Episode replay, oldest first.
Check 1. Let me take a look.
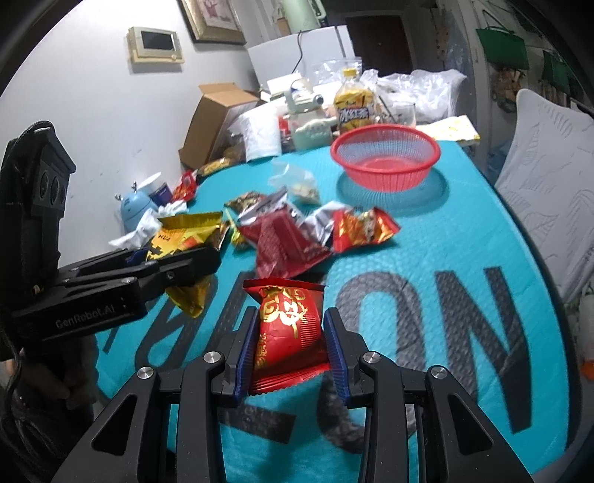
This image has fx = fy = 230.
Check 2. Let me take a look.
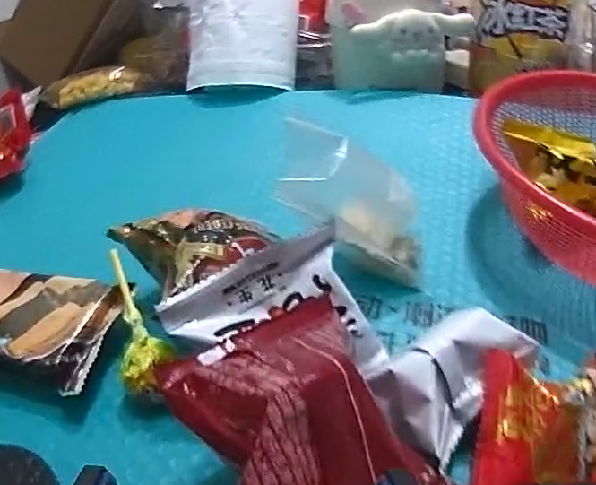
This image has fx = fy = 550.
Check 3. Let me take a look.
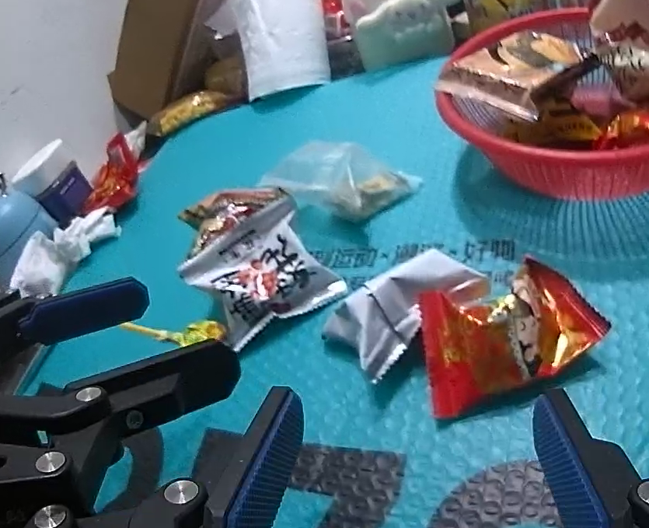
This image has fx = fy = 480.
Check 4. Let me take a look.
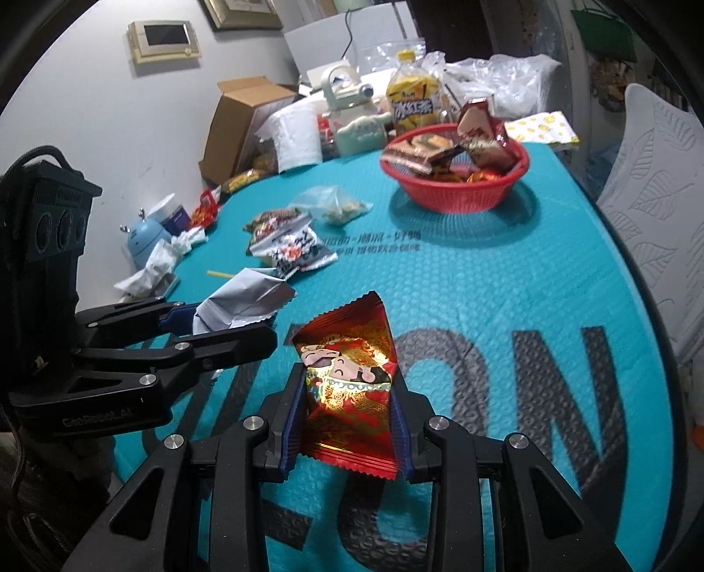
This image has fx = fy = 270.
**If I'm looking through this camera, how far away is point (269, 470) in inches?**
~2.5 inches

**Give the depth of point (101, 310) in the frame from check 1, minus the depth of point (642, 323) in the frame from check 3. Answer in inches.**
-4.2 inches

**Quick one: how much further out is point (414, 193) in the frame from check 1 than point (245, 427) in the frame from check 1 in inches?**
~6.2 inches

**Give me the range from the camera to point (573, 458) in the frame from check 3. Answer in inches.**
~3.1 inches

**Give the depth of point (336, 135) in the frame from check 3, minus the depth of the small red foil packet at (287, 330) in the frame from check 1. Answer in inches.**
11.1 inches

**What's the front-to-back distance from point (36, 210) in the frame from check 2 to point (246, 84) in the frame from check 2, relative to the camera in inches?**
~2.8 inches

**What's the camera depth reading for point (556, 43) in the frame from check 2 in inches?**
~14.7 inches

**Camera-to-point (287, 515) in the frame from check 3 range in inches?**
~7.3 inches

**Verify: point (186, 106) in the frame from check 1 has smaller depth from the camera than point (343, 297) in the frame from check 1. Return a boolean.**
false

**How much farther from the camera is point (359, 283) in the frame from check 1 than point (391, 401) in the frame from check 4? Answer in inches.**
4.9 inches

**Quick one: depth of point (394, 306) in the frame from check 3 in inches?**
~8.1 inches

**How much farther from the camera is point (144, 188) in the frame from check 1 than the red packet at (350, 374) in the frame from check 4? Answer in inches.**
13.3 inches

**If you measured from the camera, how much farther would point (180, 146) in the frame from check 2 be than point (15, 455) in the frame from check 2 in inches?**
~7.9 inches

